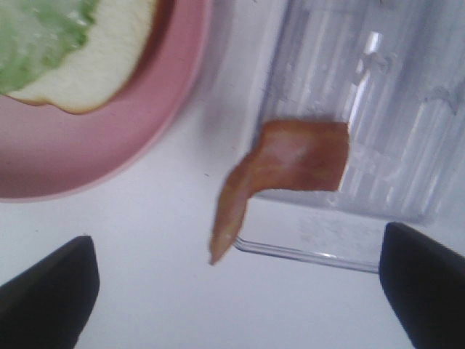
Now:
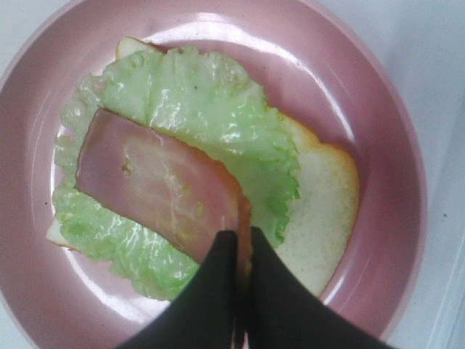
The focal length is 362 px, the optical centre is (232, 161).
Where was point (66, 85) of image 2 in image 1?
out of view
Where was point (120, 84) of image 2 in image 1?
out of view
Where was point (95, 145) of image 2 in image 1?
out of view
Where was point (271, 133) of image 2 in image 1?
out of view
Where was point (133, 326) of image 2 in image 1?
out of view
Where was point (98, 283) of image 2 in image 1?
out of view
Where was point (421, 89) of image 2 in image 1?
out of view
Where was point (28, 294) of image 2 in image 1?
out of view
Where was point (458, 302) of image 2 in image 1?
[265, 77]
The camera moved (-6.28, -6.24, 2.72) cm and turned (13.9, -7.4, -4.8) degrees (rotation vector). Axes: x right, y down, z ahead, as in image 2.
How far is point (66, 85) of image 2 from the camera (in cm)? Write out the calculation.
Same point in image 1: out of view, so can't triangulate
Estimated depth: about 18.7 cm
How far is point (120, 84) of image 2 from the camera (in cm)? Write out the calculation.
Same point in image 1: out of view, so can't triangulate
Estimated depth: about 16.8 cm
